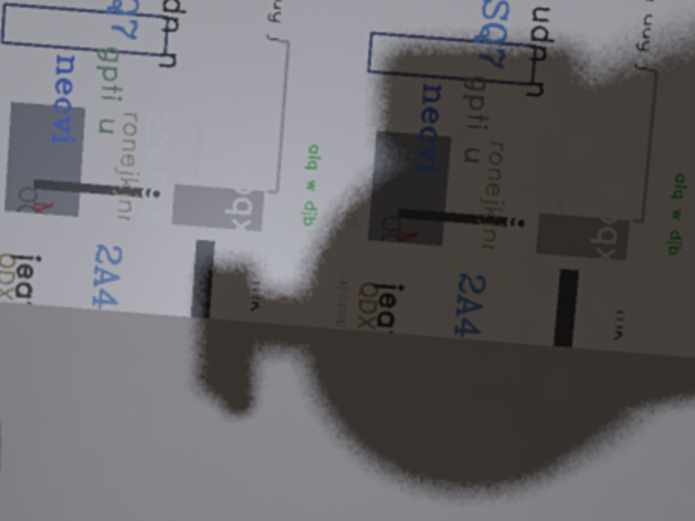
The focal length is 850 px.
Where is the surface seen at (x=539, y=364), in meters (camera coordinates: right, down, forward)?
(0.050, 0.027, 0.221)

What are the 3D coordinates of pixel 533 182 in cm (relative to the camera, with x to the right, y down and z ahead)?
(4.8, -2.0, 21.9)

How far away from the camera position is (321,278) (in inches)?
8.70

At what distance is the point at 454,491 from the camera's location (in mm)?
222

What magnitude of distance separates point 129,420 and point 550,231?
0.121 m

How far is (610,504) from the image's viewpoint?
22.2 centimetres

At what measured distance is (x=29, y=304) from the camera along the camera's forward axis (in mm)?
222

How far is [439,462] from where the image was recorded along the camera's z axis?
0.222 m

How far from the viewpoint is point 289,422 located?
8.76 inches

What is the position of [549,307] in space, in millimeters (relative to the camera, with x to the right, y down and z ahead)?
(52, 12, 220)

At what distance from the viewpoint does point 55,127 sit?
0.221 metres

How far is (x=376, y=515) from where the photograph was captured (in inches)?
8.78

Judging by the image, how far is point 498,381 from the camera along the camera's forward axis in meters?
0.221
